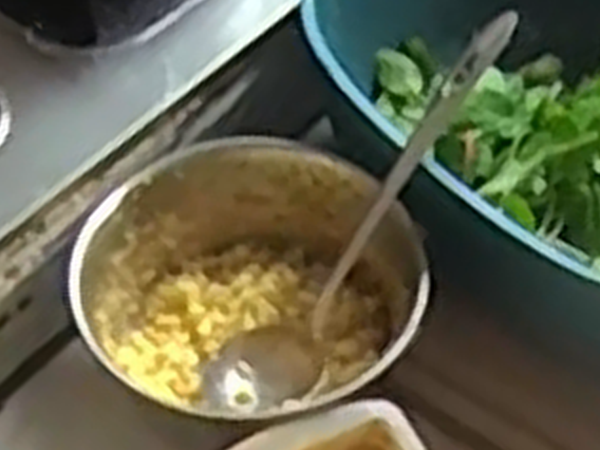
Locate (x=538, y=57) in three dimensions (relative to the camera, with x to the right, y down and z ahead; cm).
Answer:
(13.9, -9.8, 86.5)

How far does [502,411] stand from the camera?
0.847 meters

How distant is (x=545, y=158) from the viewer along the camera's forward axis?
2.501ft

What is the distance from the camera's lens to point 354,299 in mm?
729

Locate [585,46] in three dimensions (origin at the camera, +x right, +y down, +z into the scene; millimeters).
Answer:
(167, -105, 868)

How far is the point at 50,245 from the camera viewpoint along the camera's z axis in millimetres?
697

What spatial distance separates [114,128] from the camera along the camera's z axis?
0.706 metres

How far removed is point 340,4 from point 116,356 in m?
0.217

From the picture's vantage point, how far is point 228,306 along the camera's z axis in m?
0.739

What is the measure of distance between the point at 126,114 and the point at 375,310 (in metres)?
0.152

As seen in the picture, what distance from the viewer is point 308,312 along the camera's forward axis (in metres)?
0.738

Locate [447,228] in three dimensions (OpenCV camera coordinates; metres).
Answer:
(0.080, 0.002, 0.817)

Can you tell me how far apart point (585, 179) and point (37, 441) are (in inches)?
11.84

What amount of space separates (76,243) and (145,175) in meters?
0.049

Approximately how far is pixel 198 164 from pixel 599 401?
0.277 m

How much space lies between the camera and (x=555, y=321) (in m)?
0.835

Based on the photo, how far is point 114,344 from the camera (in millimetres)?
714
